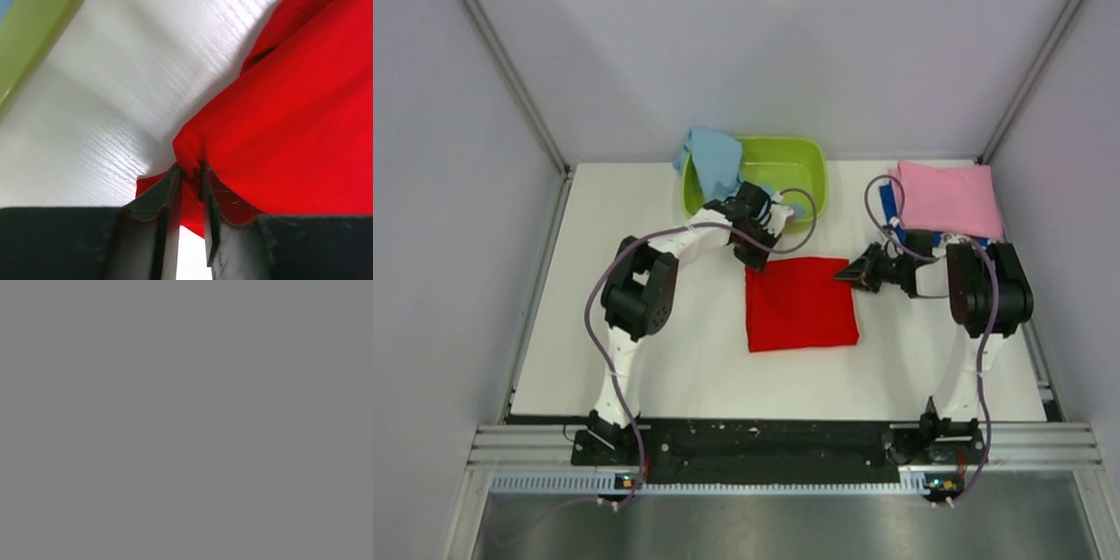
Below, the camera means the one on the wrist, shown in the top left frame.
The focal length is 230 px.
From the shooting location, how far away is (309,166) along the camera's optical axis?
0.503 ft

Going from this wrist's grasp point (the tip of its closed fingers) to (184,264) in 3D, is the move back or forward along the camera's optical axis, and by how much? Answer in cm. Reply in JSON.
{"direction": "forward", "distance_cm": 4.2}

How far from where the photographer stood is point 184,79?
0.427ft

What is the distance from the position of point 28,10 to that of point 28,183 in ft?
0.328

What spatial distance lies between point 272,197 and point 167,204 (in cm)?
10.3

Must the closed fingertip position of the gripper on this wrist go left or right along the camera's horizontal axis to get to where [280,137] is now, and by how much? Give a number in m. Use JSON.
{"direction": "right", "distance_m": 0.056}

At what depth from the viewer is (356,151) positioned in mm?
151

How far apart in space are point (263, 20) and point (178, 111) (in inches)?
2.69

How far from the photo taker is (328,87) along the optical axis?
133mm

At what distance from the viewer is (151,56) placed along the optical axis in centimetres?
12.3

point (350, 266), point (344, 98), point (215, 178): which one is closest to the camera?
point (350, 266)

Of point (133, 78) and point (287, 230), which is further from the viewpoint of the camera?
point (133, 78)

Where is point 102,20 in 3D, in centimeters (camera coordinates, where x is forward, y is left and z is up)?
(11.3, 4.3, 6.0)

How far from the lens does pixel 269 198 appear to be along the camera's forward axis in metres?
0.160

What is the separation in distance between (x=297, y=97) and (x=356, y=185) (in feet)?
0.284

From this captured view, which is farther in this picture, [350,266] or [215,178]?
[215,178]

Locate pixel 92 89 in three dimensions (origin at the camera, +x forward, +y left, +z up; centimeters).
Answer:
(12.6, 5.4, 2.8)

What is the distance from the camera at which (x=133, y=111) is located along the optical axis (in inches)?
5.27

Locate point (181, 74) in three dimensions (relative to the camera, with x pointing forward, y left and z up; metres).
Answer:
(0.129, 0.005, 0.037)

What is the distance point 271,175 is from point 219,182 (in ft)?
0.196

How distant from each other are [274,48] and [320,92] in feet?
0.128

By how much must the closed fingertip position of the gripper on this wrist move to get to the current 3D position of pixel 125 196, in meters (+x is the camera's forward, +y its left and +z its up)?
(0.007, 0.045, -0.020)

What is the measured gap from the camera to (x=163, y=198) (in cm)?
8.8

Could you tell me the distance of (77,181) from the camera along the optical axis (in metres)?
0.147

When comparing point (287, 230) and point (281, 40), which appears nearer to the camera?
point (287, 230)

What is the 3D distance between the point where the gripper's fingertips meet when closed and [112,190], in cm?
5.5

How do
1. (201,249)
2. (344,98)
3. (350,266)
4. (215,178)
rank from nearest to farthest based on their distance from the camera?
1. (350,266)
2. (215,178)
3. (344,98)
4. (201,249)
